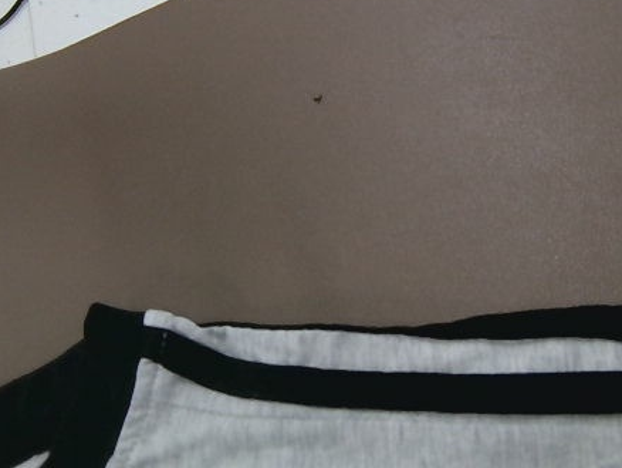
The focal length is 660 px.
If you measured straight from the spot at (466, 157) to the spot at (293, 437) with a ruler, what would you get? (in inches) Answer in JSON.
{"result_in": 4.2}
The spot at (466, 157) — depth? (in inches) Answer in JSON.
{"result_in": 8.7}
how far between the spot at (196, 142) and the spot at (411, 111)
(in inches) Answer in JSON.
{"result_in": 3.3}
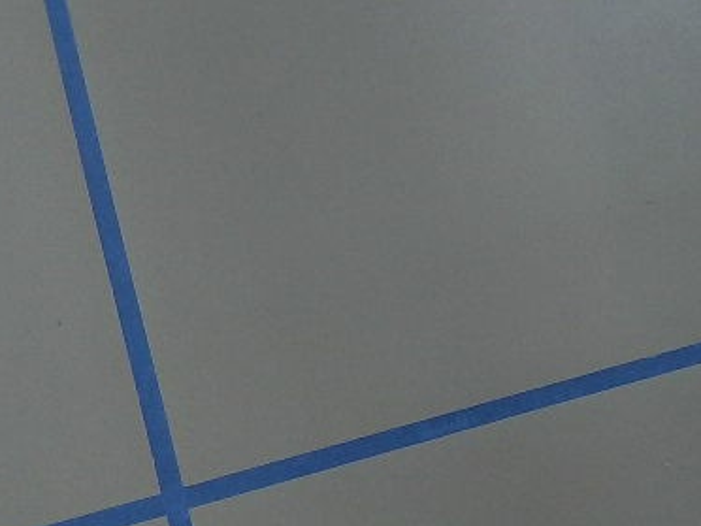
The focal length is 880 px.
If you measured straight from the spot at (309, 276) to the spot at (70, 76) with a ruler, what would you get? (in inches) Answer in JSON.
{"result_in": 6.0}
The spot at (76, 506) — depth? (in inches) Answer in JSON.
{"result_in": 15.9}
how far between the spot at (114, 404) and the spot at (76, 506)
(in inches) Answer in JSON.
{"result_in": 1.9}
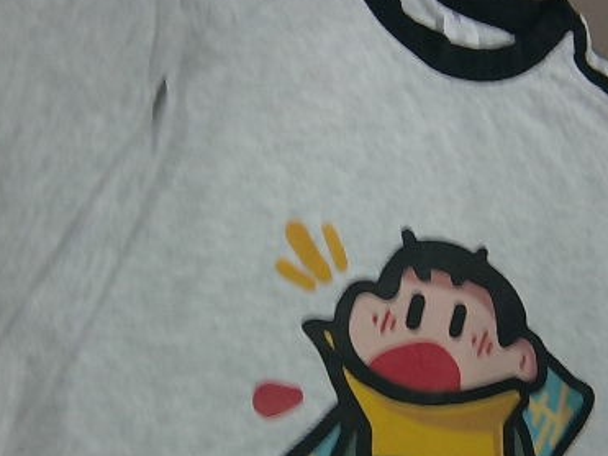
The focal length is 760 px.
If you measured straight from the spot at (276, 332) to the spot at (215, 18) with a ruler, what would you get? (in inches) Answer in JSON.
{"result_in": 5.3}
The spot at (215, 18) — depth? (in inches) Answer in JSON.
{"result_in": 12.9}
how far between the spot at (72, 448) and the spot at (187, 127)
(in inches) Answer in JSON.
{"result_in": 5.1}
